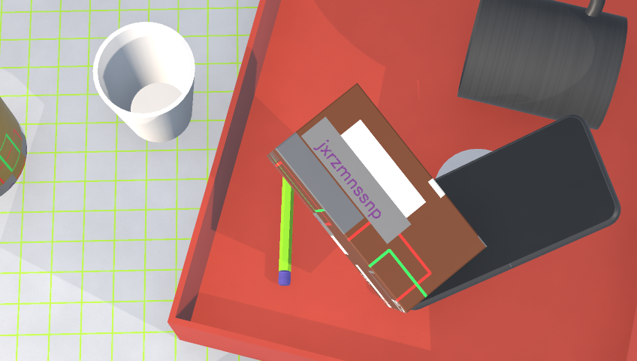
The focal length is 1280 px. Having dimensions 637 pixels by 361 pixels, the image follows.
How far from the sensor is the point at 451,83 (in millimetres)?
913

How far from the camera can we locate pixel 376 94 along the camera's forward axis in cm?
91.1

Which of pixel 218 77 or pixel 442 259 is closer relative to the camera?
pixel 442 259

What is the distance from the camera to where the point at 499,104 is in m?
0.870

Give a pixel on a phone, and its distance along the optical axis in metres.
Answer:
(529,200), 0.826 metres

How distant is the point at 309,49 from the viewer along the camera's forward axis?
920 millimetres

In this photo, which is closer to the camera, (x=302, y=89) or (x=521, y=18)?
(x=521, y=18)

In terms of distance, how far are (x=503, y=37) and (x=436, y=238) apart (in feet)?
0.513

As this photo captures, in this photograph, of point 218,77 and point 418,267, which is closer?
point 418,267

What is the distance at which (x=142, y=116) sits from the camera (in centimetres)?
82.0

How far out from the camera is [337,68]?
36.06 inches

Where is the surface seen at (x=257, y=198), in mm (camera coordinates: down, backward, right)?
(13, -890, -43)

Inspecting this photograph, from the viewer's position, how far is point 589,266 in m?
0.877

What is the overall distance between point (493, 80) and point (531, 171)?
68 millimetres

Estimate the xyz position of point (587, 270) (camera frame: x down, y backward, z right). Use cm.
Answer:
(6.2, -87.7, 18.5)

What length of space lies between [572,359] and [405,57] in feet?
0.795

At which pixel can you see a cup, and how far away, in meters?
(147, 79), 0.904 meters

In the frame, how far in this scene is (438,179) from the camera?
2.825 ft

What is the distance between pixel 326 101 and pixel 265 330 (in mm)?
169
